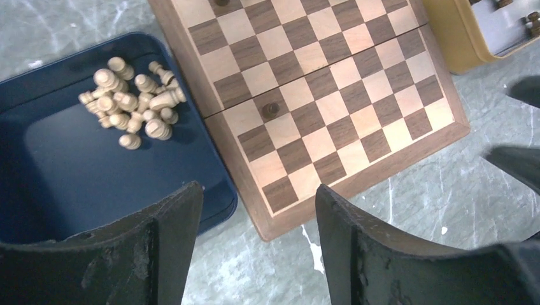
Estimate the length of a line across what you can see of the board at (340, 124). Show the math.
Actual span ≈ 14.2 cm
Opposite edges: (315, 71), (370, 185)
Apparent span = sqrt((370 - 315)^2 + (185 - 71)^2) = 127 px
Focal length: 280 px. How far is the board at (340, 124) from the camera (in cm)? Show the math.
Depth = focal length * actual span / apparent span = 280 * 14.2 / 127 = 31.3 cm
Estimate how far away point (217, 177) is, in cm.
29.9
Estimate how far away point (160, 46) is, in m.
0.241
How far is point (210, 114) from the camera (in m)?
0.276
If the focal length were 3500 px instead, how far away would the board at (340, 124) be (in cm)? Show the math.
Depth = focal length * actual span / apparent span = 3500 * 14.2 / 127 = 391.3 cm
